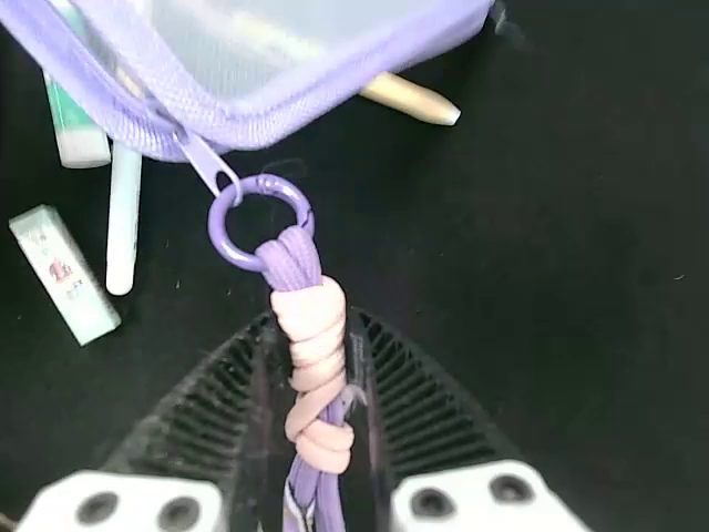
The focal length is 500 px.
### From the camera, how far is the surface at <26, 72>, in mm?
223

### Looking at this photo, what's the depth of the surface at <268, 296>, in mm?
246

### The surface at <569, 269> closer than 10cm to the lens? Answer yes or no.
no

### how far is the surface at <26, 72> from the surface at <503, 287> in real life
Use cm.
25

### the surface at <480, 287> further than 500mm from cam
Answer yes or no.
no

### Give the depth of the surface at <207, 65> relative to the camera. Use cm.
23

